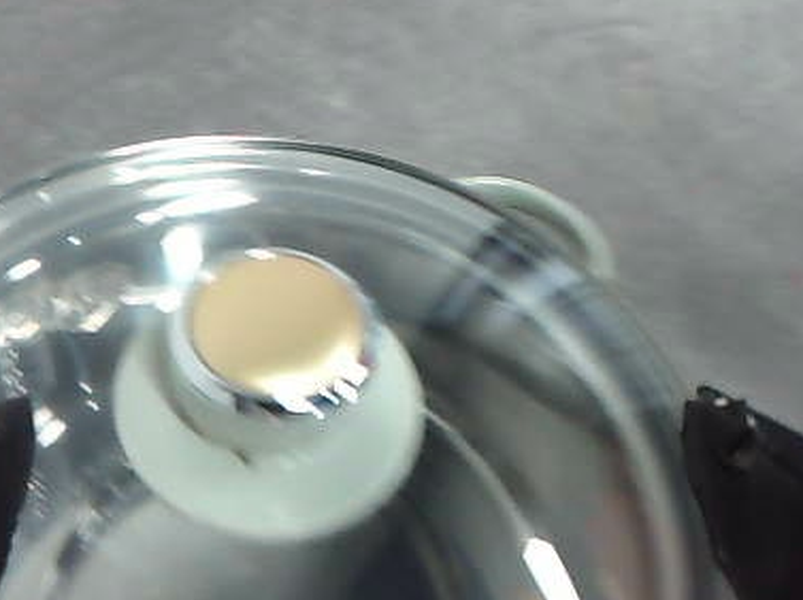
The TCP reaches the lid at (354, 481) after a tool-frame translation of 0 centimeters left, 6 centimeters down and 8 centimeters forward.
